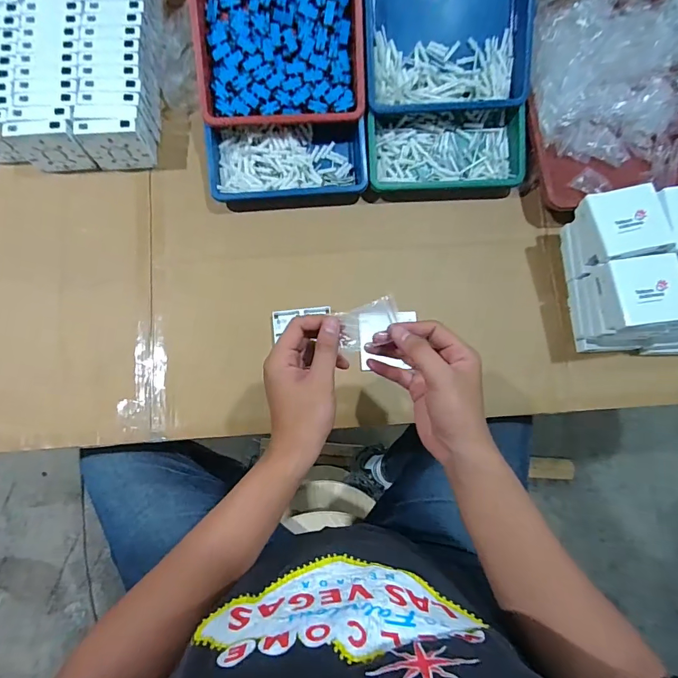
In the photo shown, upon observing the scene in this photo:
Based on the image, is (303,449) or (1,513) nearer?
(303,449)

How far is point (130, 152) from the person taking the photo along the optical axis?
609mm

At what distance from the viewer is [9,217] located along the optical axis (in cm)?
63.9

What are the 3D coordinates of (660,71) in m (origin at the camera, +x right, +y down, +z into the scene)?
(0.462, -0.385, 0.627)

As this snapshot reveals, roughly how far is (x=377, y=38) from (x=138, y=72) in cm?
34.2

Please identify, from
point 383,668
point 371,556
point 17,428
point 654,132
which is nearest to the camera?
point 383,668

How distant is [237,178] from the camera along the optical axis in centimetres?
62.8

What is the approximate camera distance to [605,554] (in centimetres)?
136.1

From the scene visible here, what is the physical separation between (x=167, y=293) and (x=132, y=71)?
31.2 cm

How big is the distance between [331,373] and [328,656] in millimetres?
211

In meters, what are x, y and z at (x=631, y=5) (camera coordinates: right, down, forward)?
(0.433, -0.493, 0.646)

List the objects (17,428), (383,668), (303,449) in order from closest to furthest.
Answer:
1. (383,668)
2. (303,449)
3. (17,428)

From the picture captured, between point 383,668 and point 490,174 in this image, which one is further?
point 490,174

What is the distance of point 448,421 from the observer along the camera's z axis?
0.366 m

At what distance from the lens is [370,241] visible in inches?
25.29

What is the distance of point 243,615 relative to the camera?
314mm

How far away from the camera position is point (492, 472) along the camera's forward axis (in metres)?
0.378

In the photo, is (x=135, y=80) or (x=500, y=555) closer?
(x=500, y=555)

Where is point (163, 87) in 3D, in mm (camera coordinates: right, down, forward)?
(-279, -396, 656)

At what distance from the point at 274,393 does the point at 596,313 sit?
1.449 feet

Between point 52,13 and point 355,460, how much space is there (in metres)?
1.129

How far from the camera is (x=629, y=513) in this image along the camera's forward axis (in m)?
1.328

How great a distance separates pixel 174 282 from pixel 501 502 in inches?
20.58
